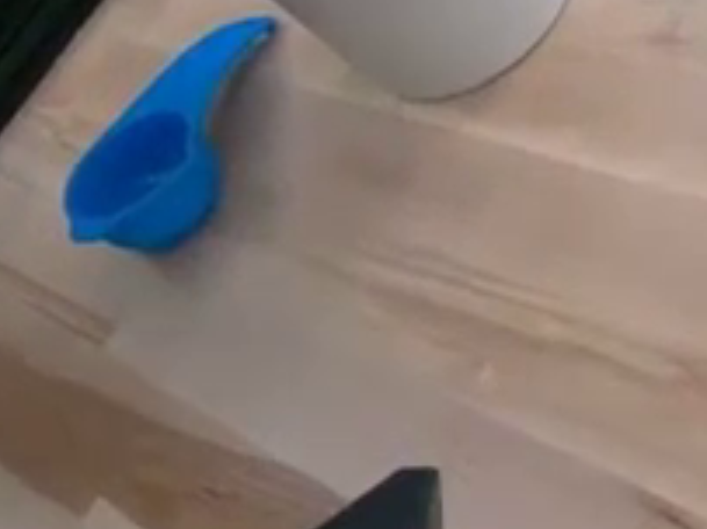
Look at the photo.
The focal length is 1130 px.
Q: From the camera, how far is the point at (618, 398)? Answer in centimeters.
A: 32.5 centimeters.
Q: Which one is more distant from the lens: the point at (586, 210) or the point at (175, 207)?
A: The point at (175, 207).
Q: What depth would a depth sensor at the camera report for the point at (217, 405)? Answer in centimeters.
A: 41.9 centimeters.
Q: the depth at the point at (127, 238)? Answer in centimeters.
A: 46.5 centimeters.
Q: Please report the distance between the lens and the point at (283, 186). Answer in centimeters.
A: 46.3 centimeters.
